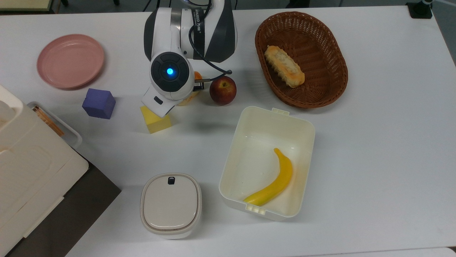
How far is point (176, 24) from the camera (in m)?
0.60
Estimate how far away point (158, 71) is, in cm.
56.9
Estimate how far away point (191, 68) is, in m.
0.59
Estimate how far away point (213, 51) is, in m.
0.62
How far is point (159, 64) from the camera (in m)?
0.57
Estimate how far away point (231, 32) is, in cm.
61.6
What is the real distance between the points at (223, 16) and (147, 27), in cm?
14.7
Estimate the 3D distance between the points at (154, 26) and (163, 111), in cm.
19.5
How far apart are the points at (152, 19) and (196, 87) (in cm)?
26.5
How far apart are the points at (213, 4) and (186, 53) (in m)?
0.11
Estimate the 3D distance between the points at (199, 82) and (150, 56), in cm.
23.1
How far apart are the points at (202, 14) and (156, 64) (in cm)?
14.0
